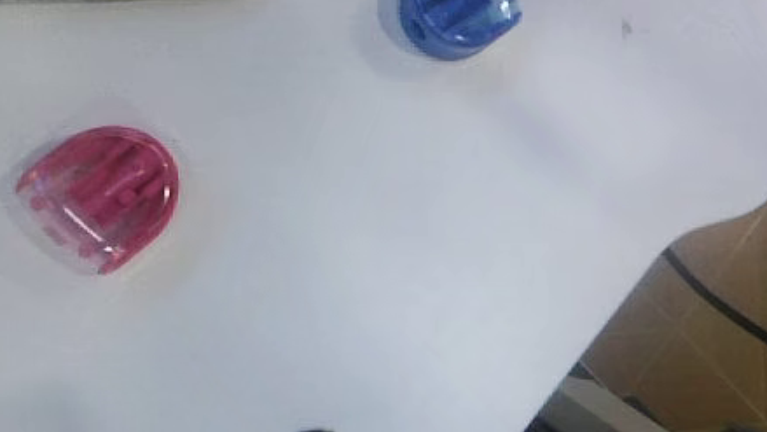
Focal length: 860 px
Query: Would a 2 cm slot accommodate the pink pencil sharpener at column 100, row 195 widthwise?
A. Yes
B. No
Result: B. No
Query: Find the distance between the pink pencil sharpener at column 100, row 195 and the camera.
A. 25.4 cm
B. 38.6 cm
C. 16.7 cm
Result: A. 25.4 cm
